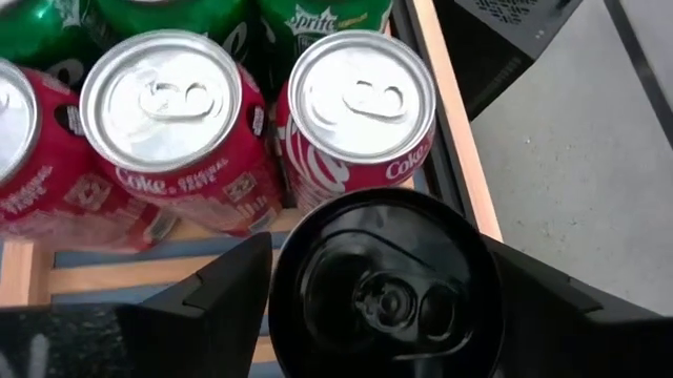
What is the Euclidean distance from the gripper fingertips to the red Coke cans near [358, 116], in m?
~0.048 metres

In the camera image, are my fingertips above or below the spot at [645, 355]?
above

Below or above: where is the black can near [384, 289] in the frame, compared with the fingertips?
below

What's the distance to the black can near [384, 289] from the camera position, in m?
~0.077 metres

